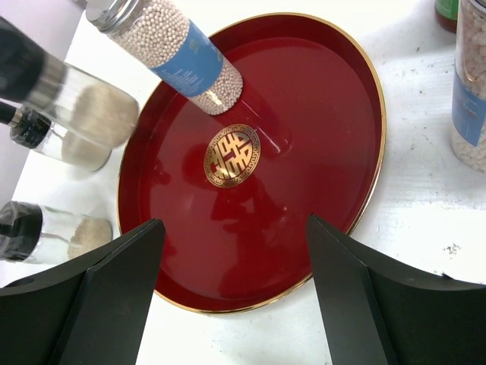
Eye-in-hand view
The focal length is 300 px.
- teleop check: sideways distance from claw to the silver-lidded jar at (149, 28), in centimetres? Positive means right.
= -6.8
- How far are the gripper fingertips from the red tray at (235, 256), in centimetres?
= 13.2
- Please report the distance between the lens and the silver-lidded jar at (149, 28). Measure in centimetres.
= 23.2
